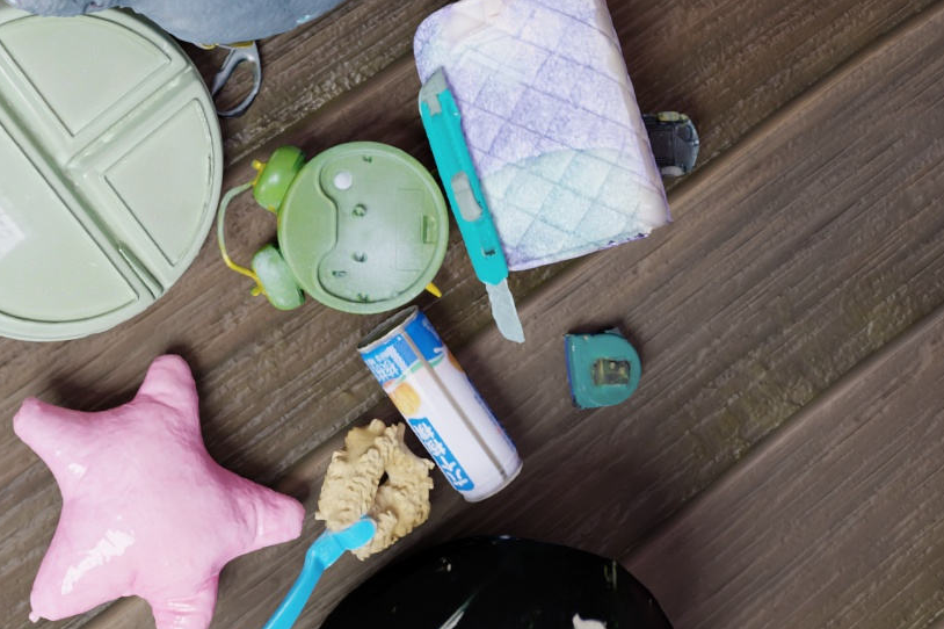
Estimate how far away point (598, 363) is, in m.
0.769
